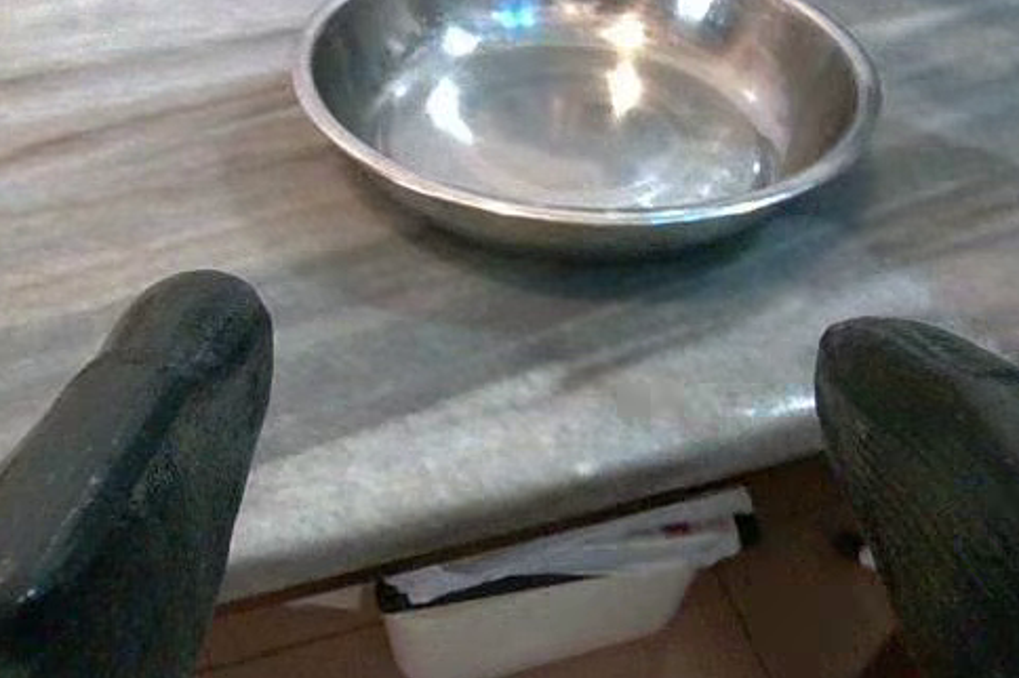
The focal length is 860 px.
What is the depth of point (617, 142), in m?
0.244
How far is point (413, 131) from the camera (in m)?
0.246
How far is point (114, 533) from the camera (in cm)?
6.0
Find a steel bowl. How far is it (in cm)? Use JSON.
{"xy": [550, 97], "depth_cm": 25.7}
